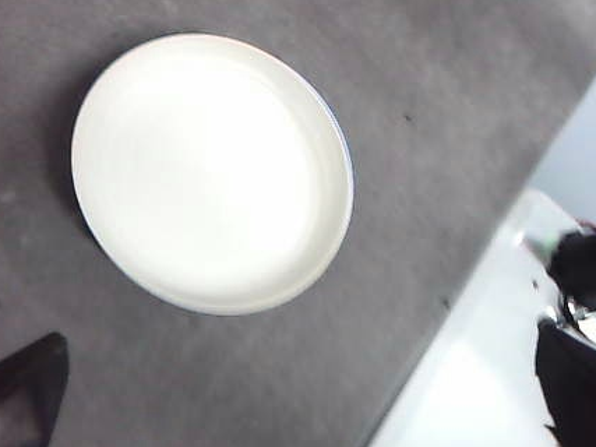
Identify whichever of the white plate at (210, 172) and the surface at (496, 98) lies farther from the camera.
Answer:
The surface at (496, 98).
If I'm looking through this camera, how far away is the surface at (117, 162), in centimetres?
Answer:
Looks like 44.0 cm.
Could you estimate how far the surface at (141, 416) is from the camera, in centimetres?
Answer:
It's about 42.0 cm away.
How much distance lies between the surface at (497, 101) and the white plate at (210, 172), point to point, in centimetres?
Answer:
That's roughly 29.5 cm.
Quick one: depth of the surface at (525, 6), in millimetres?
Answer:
It's 634 mm away.
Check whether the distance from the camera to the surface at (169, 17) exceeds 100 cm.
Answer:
No
